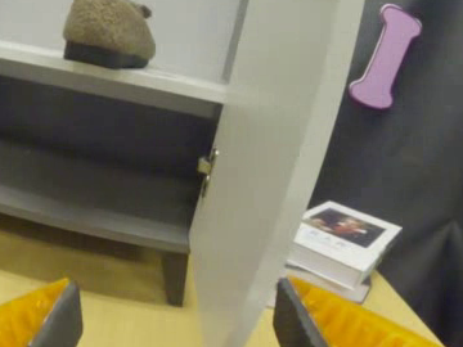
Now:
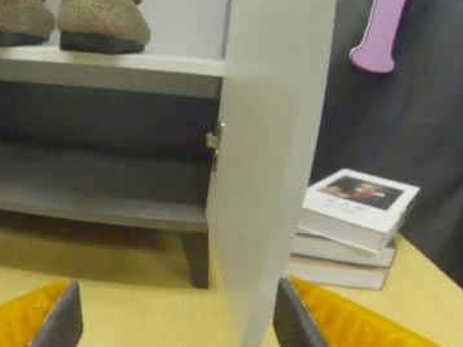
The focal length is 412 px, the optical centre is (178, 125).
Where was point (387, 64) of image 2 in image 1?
[385, 101]
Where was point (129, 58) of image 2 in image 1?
[131, 73]
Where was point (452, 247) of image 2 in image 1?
[425, 288]
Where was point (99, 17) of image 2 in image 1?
[107, 31]
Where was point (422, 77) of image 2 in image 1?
[418, 117]
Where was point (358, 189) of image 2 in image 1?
[341, 223]
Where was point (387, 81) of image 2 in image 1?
[383, 118]
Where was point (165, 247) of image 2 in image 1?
[144, 261]
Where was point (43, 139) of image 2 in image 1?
[34, 140]
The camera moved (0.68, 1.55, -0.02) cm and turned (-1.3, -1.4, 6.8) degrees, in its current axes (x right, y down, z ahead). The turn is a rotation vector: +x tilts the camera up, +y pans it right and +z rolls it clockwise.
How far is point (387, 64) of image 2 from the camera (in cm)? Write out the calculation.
Match in image 1: (385, 101)
Lens distortion: too large to triangulate
Depth ≈ 93.7 cm
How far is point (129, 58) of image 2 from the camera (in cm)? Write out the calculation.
Match in image 1: (131, 73)
Lens distortion: too large to triangulate
Depth ≈ 43.3 cm
